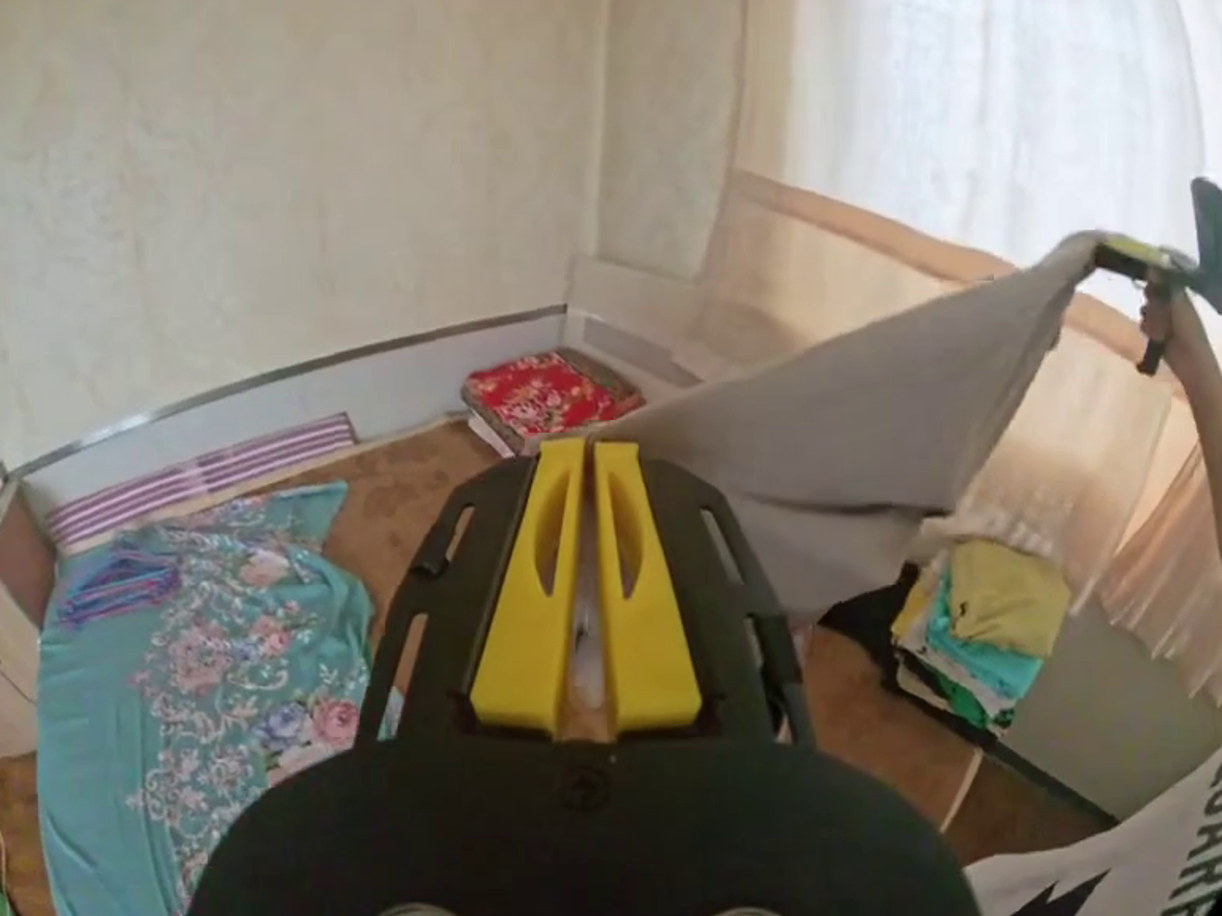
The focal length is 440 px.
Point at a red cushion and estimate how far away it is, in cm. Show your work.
Position in the image: (549, 393)
Edge pixels: (472, 421), (616, 373)
Apparent size = √((616 − 472)² + (421 − 373)²) = 152 px
Physical size ≈ 63.6 cm
Distance from the camera = focal length × physical size / apparent size = 440 × 63.6 / 152 = 184.1 cm
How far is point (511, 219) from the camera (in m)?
1.714
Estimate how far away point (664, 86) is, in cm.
137.4
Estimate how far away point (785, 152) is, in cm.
111.0
